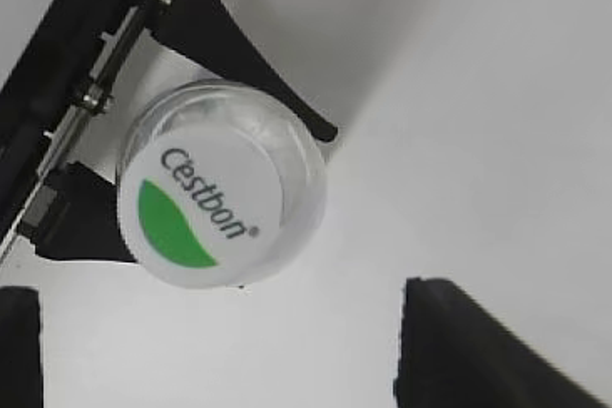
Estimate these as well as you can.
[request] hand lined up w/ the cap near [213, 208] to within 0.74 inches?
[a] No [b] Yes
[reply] [b]
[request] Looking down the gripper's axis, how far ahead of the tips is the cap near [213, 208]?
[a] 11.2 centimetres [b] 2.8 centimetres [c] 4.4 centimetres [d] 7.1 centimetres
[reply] [b]
